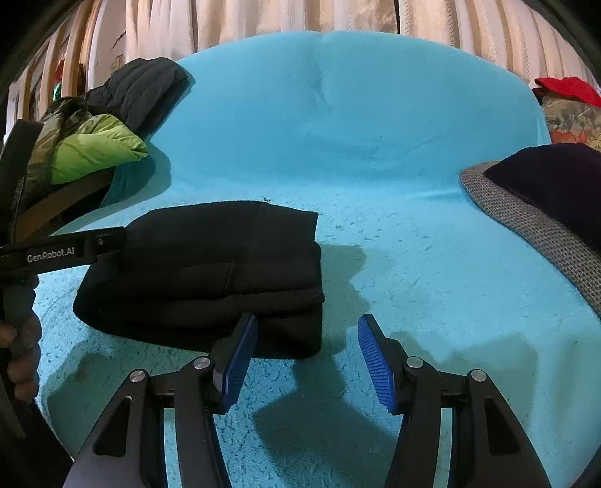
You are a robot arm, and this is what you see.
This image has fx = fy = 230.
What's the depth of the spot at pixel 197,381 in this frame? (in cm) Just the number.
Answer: 6.3
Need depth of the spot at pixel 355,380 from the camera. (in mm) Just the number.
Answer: 125
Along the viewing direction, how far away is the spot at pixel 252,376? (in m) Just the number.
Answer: 0.125
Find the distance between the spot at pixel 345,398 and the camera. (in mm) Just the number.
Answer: 114
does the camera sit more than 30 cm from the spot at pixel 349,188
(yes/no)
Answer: Yes
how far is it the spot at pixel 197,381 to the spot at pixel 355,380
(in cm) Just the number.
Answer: 9.7
